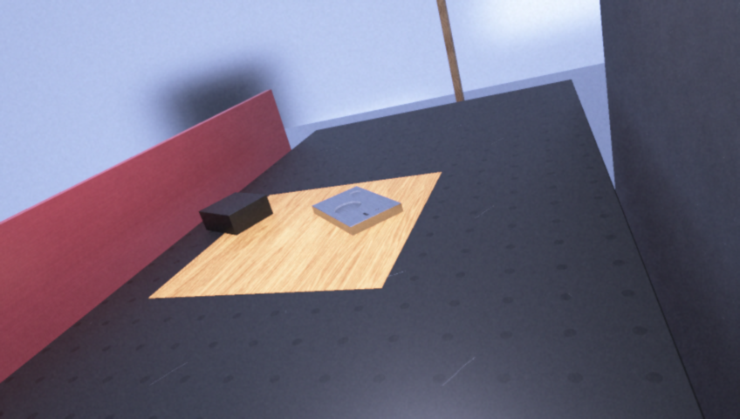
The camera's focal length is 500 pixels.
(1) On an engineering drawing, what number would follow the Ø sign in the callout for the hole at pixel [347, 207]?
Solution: 0.051 m
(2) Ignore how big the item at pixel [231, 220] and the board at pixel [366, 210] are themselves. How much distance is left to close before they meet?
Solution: 0.107 m
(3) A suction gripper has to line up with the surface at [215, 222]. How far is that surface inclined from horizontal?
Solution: 90°
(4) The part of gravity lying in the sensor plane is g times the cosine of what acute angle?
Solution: 21°
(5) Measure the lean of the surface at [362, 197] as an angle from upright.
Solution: 87°
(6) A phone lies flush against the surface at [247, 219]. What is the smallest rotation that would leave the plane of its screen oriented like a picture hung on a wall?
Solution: 0°
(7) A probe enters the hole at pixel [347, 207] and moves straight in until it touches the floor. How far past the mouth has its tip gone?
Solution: 0.004 m
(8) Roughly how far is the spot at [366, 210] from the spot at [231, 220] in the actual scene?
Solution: 0.274 m
